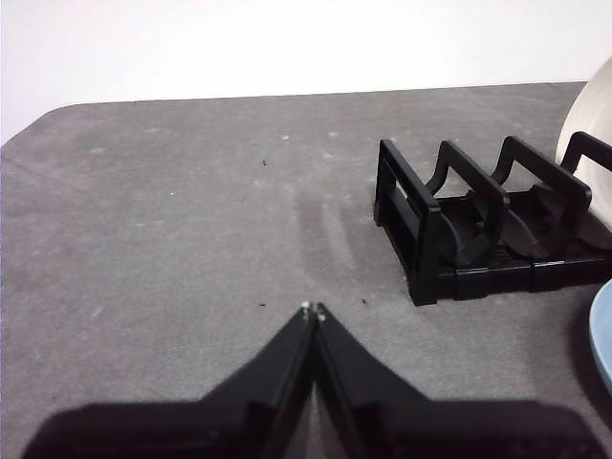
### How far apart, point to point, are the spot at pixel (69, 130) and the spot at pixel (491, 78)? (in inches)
~27.9 in

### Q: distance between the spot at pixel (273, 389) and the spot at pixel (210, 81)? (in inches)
~29.2 in

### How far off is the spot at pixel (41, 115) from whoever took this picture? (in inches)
~29.2 in

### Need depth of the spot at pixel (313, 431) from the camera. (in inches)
~8.9 in

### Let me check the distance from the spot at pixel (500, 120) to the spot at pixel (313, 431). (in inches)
~21.7 in

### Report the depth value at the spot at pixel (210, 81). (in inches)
~29.3 in

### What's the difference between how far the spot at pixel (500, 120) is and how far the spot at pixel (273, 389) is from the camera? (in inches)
~21.6 in

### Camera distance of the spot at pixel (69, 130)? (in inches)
~24.5 in

